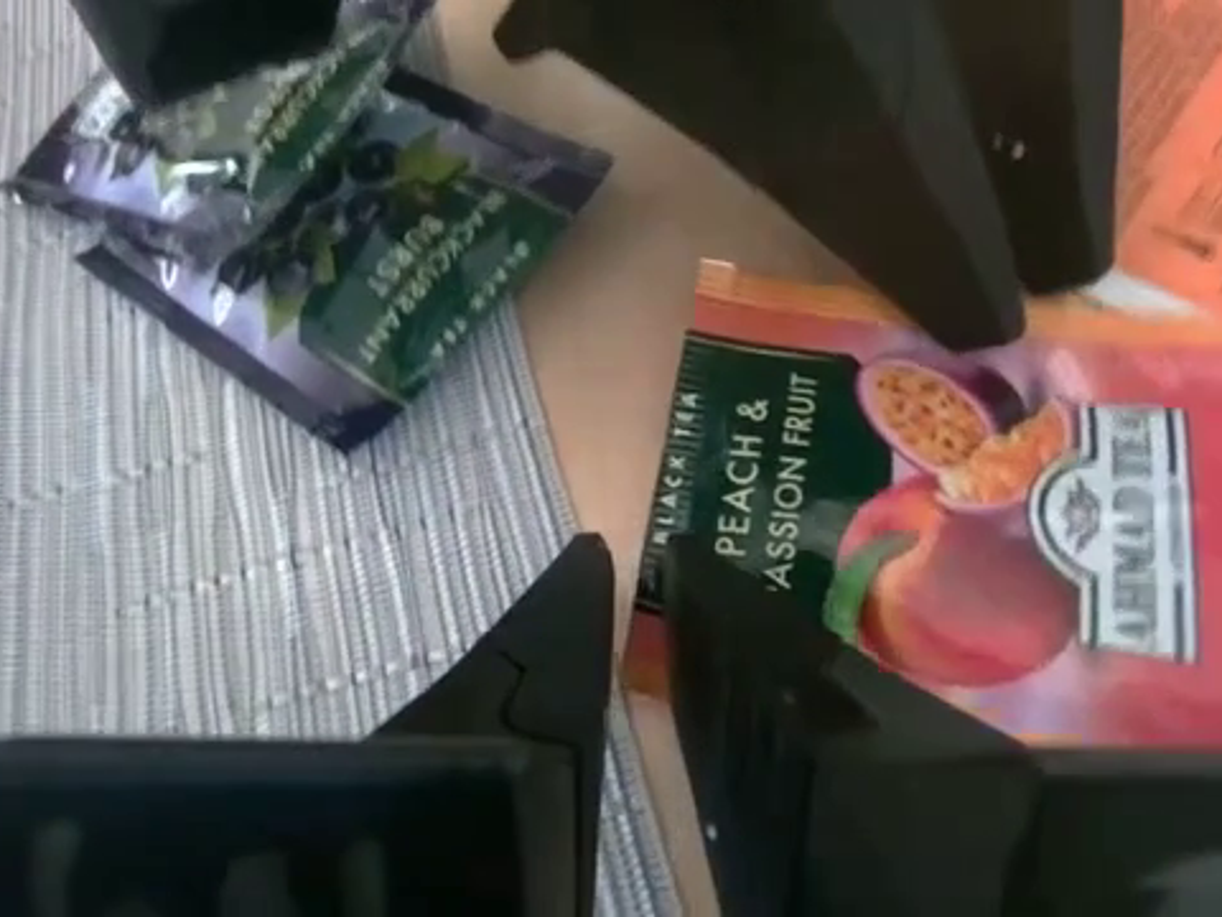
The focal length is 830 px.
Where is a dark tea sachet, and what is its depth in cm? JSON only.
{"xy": [334, 314], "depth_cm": 13.4}
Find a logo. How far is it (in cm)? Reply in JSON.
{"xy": [1108, 497], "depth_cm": 11.2}
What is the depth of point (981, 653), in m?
0.106
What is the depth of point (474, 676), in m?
0.070
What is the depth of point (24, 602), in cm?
12.8
